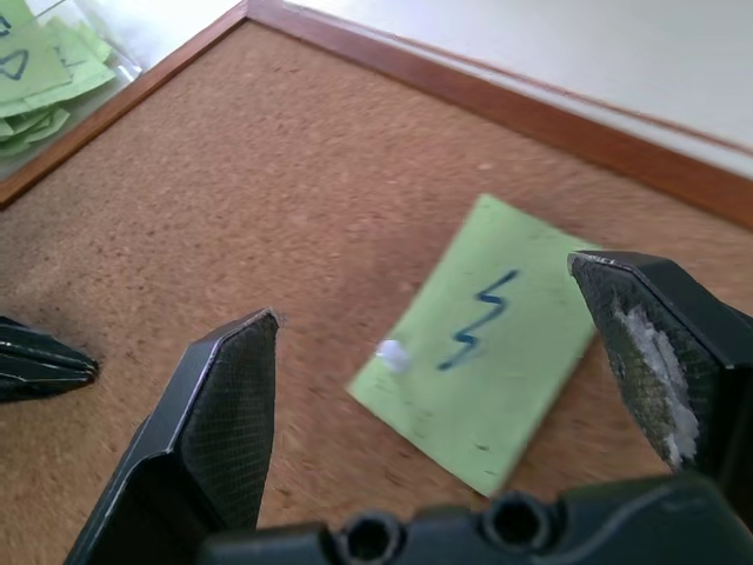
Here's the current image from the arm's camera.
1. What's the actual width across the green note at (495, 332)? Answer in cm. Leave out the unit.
5.4
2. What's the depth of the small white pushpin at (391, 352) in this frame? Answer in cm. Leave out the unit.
15.2
